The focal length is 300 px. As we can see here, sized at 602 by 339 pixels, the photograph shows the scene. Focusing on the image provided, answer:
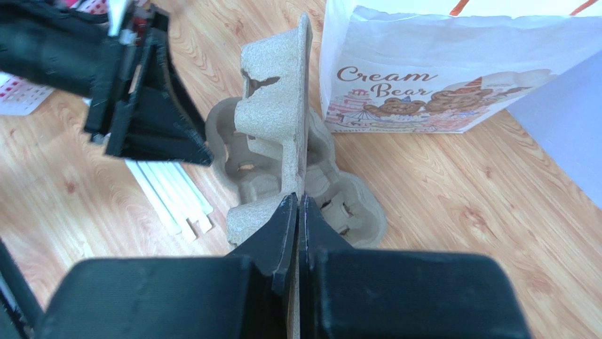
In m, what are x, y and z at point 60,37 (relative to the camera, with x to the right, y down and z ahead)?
(-0.155, -0.086, 0.197)

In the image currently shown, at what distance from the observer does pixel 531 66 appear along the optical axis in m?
0.245

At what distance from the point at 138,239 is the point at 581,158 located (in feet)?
2.057

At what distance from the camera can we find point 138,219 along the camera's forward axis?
1.427ft

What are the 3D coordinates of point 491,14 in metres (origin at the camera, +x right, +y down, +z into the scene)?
(0.120, -0.094, 0.185)

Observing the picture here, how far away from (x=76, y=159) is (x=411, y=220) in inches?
19.78

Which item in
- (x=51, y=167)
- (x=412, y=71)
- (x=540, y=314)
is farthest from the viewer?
(x=51, y=167)

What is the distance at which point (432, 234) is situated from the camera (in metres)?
0.427

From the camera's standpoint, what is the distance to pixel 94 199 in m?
0.440

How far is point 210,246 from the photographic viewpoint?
0.427 m

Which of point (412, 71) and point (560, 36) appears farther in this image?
point (412, 71)

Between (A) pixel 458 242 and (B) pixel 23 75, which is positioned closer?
(B) pixel 23 75

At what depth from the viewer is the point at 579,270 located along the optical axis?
0.416 m

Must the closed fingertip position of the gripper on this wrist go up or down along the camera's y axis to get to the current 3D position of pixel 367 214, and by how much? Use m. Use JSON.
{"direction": "down", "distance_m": 0.039}

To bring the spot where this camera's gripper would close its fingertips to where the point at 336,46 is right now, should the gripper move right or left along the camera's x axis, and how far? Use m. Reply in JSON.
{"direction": "right", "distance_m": 0.033}

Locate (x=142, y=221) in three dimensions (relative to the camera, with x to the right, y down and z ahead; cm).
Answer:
(-22.3, 7.6, 43.4)

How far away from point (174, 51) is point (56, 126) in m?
0.214

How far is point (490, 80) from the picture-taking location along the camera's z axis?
0.272m

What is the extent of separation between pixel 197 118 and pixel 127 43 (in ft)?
0.343

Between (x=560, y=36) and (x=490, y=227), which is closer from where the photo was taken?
(x=560, y=36)

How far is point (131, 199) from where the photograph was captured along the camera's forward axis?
440 mm

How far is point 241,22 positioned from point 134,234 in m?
0.364

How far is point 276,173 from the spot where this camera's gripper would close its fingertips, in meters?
0.178

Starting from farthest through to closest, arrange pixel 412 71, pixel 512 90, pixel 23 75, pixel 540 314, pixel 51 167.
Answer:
1. pixel 51 167
2. pixel 540 314
3. pixel 512 90
4. pixel 412 71
5. pixel 23 75

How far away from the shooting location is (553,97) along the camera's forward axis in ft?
1.300

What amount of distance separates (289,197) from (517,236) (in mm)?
432

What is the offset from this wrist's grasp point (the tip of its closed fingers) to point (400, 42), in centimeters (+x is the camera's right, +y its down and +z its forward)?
(7.5, -10.8, 6.7)
